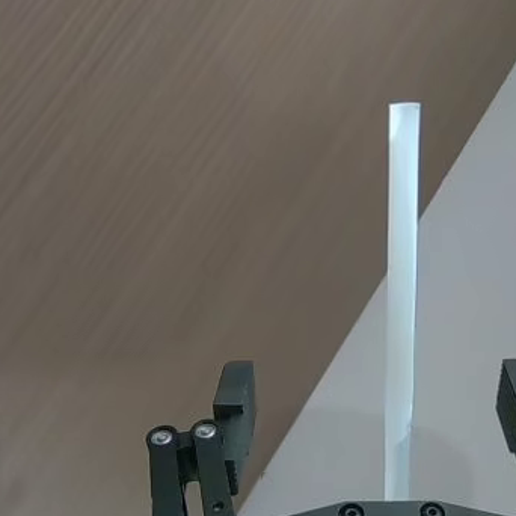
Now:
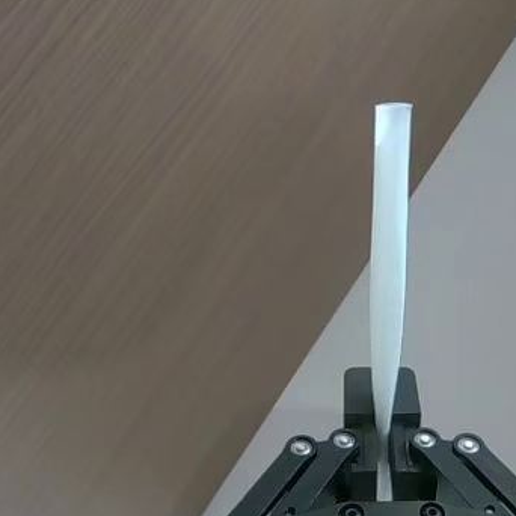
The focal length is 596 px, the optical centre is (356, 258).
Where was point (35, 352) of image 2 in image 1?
[77, 353]
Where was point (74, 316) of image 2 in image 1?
[112, 318]
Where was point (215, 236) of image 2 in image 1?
[240, 242]
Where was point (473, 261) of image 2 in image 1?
[491, 264]
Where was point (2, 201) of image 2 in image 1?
[48, 210]
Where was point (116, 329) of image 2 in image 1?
[151, 332]
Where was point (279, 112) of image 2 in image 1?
[298, 123]
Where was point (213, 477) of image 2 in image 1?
[244, 481]
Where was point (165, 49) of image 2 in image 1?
[191, 67]
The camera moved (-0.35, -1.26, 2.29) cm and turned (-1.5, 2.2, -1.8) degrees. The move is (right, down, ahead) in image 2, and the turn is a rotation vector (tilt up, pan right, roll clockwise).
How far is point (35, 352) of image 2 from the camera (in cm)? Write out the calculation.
In image 1: (77, 353)
Lens distortion: small
Without the rotation = (77, 353) rotated by (1.5, -2.2, 1.8) degrees = (47, 329)
Disparity in y = 329 - 352 = -23 px
Pixels from centre = 329 - 258 = 71 px
Depth = (focal length · move down - pixels from centre · move ahead) / disparity = (596 · (-1.26) - 71 · 2.29) / (-23) = (-750.96 - 162.59) / (-23) = -913.55 / (-23) = 39.7 cm
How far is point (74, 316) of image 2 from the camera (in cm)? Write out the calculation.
In image 1: (112, 318)
Lens distortion: small
Without the rotation = (112, 318) rotated by (1.5, -2.2, 1.8) degrees = (84, 295)
Disparity in y = 295 - 316 = -21 px
Pixels from centre = 295 - 258 = 37 px
Depth = (focal length · move down - pixels from centre · move ahead) / disparity = (596 · (-1.26) - 37 · 2.29) / (-21) = (-750.96 - 84.73) / (-21) = -835.69 / (-21) = 39.8 cm
